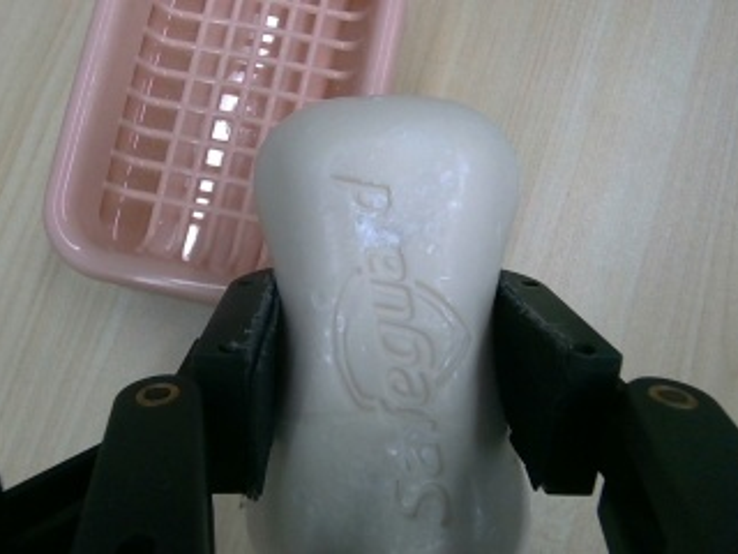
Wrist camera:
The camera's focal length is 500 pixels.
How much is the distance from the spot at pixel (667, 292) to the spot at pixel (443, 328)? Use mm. 128 mm.
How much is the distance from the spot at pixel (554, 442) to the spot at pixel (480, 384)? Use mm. 13 mm.
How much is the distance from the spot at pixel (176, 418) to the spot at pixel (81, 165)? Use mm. 105 mm.
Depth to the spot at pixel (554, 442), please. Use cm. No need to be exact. 7 cm.
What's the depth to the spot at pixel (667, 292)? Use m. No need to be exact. 0.17 m.
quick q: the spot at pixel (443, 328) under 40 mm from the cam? No.
